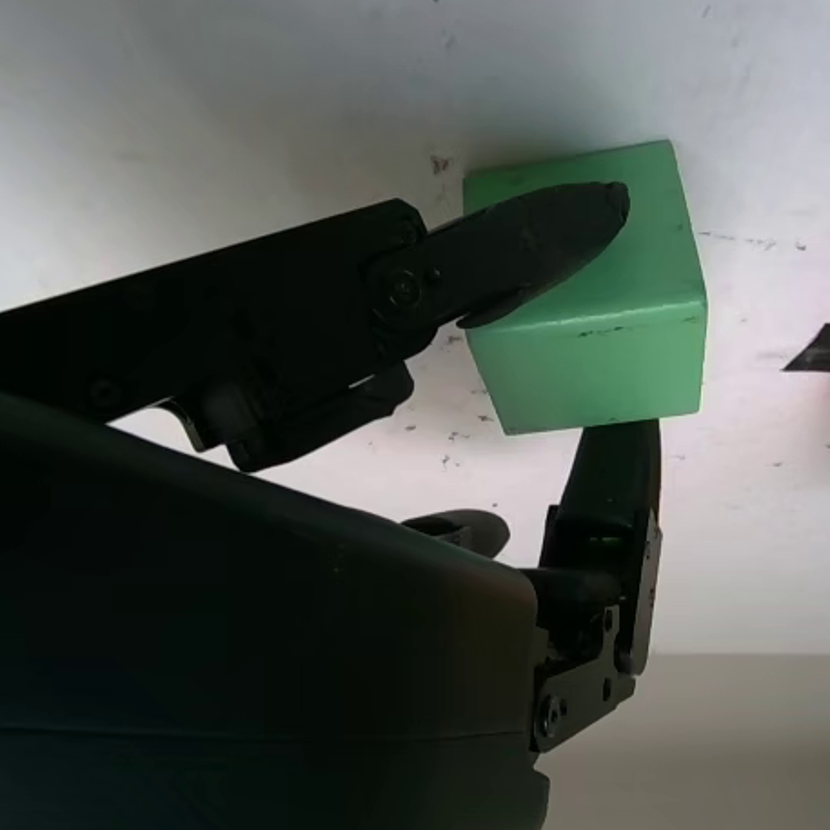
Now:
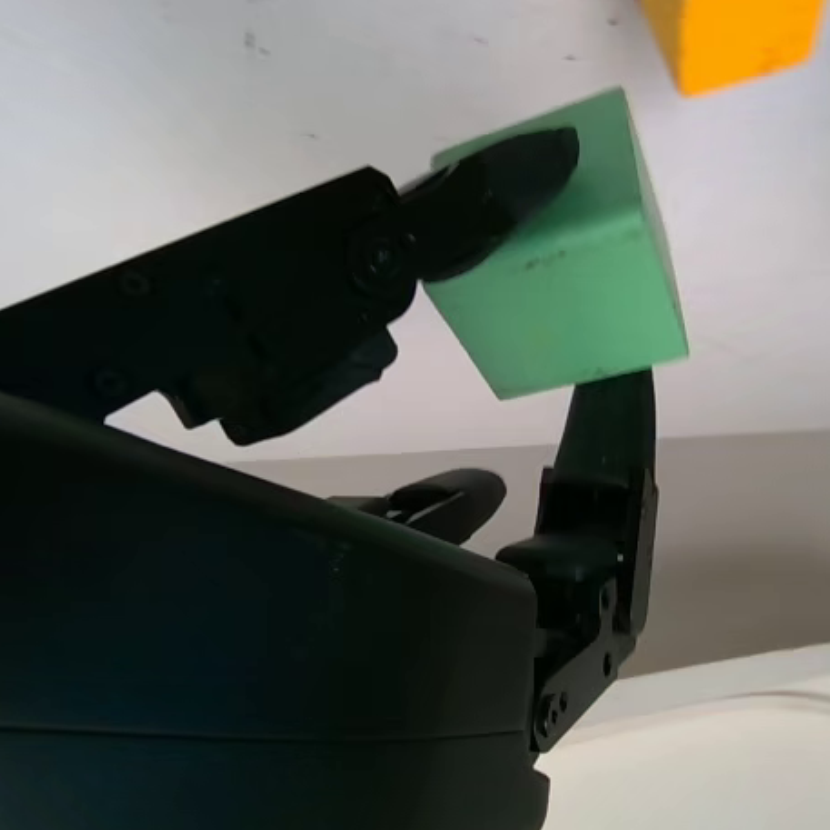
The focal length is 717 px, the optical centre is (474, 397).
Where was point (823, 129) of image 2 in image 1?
out of view
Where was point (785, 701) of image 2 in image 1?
out of view
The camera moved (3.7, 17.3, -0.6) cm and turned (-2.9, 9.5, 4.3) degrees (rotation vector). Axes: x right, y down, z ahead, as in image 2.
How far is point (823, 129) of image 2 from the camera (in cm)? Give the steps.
Match in image 1: out of view, so can't triangulate
Depth by eye ≈ 41.7 cm
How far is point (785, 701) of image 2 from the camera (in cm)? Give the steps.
Match in image 1: out of view, so can't triangulate
Depth by eye ≈ 76.3 cm
